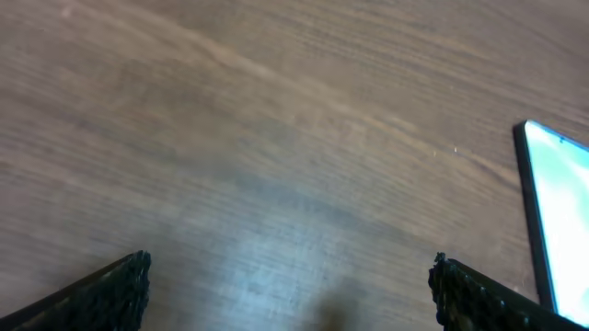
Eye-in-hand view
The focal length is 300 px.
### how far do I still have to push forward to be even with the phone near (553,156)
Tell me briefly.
Still 0.123 metres.

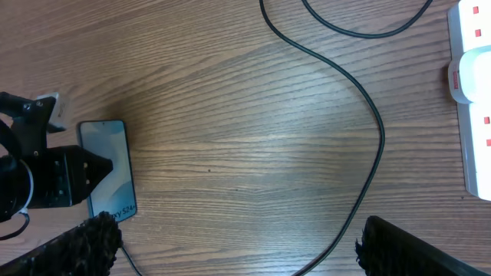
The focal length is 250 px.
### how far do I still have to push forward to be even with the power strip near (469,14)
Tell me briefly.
Still 0.199 metres.

